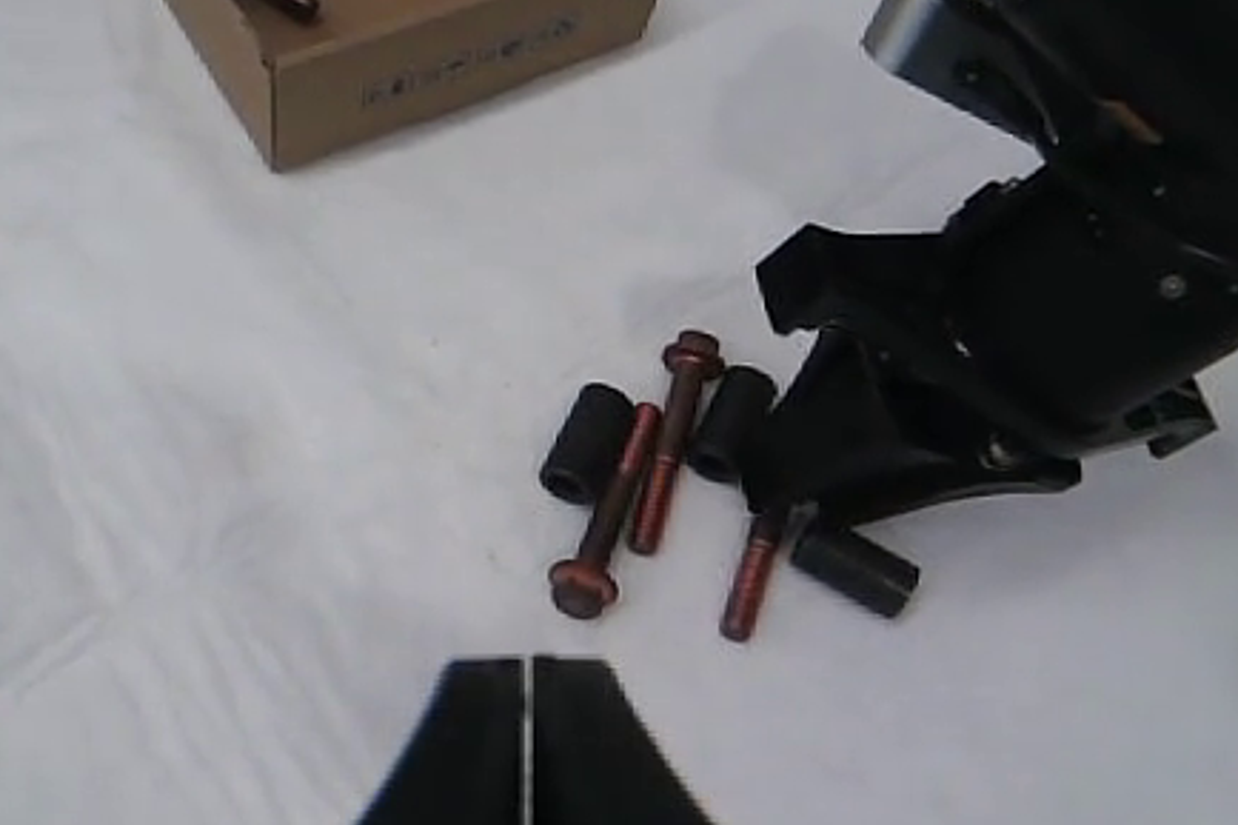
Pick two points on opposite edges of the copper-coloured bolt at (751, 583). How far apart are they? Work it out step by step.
Physical size: about 3.9 cm
Edge pixels: (734, 639), (773, 514)
Size in the image = sqrt((773 - 734)^2 + (639 - 514)^2) = 131 px
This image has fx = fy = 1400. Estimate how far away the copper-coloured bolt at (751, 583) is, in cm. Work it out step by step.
Distance from the camera = focal length * physical size / size in the image = 1400 * 3.9 / 131 = 41.7 cm
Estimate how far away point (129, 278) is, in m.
0.436
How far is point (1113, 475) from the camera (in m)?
0.454
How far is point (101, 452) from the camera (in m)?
0.408
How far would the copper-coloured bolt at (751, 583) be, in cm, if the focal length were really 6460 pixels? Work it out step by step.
Distance from the camera = focal length * physical size / size in the image = 6460 * 3.9 / 131 = 192.3 cm
